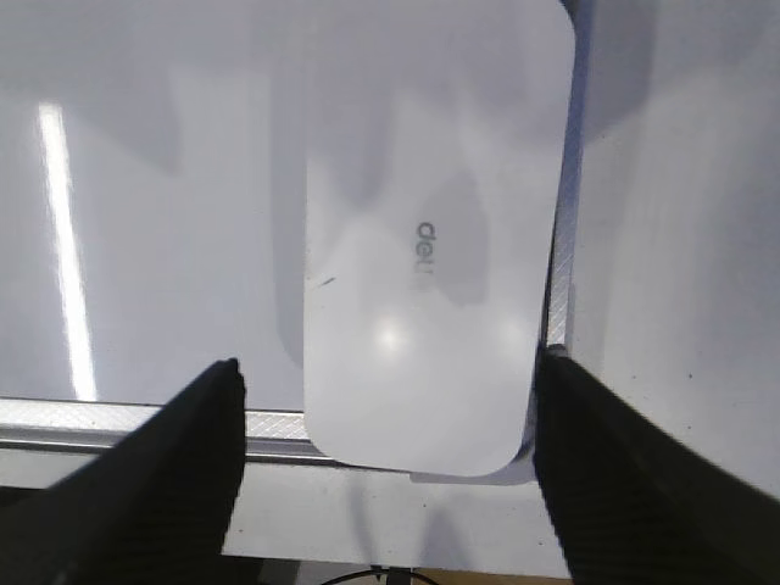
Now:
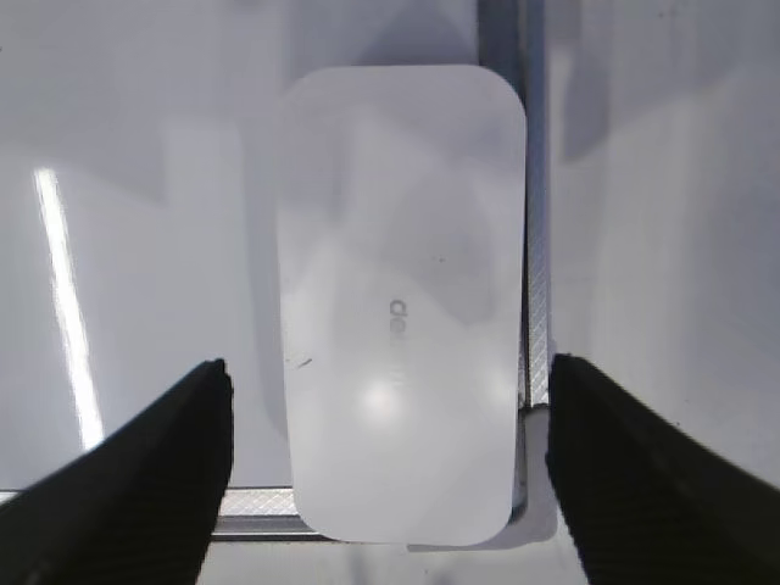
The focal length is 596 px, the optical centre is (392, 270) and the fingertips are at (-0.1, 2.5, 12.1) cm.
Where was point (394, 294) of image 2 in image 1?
[422, 219]
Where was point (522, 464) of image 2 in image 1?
[534, 405]
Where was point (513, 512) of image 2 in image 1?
[522, 448]
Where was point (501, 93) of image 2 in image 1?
[554, 18]
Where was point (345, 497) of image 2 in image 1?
[357, 422]
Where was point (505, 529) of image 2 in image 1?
[510, 464]
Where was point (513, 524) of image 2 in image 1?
[519, 460]
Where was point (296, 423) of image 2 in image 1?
[314, 345]
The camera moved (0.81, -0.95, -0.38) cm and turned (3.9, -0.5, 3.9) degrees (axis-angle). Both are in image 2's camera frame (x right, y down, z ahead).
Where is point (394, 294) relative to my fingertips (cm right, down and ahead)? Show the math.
Match in image 1: (422, 219)
Lens distortion: small
Without the rotation = (422, 219) rotated by (-3.9, 0.5, -3.9) degrees = (425, 258)
Shift in y = 258 − 294 = -36 px
Pixels from centre = 258 − 270 = -12 px
Depth = (focal length × move down − pixels from centre × move ahead) ÷ shift = (596 × (-0.95) − (-12) × (-0.38)) ÷ (-36) = (-566.2 − 4.56) ÷ (-36) = -570.76 ÷ (-36) = 15.9 cm
Right of the camera = (x − centre x) × depth ÷ focal length = (394 − 392) × 15.9 ÷ 596 = 0.1 cm
Down from the camera = (y − centre y) × depth ÷ focal length = (294 − 270) × 15.9 ÷ 596 = 0.6 cm
Offset = (right, down, depth) − fingertips = (0.1, 0.6, 15.9) − (-0.1, 2.5, 12.1) = (0.2, -1.9, 3.8) cm
Would closing now pinch that exact spot? no
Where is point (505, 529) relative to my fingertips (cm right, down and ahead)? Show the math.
Match in image 1: (510, 464)
Lens distortion: small
Without the rotation = (510, 464) rotated by (-3.9, 0.5, -3.9) degrees = (533, 501)
Shift in x = 533 − 505 = 28 px
Pixels from centre = 533 − 392 = 141 px
Depth = (focal length × move right − pixels from centre × move ahead) ÷ shift = (596 × 0.81 − 141 × (-0.38)) ÷ 28 = (482.76 − (-53.58)) ÷ 28 = 536.34 ÷ 28 = 19.2 cm
Right of the camera = (x − centre x) × depth ÷ focal length = (505 − 392) × 19.2 ÷ 596 = 3.6 cm
Down from the camera = (y − centre y) × depth ÷ focal length = (529 − 270) × 19.2 ÷ 596 = 8.3 cm
Offset = (right, down, depth) − fingertips = (3.6, 8.3, 19.2) − (-0.1, 2.5, 12.1) = (3.7, 5.8, 7.1) cm
Would closing now pinch that exact spot? no
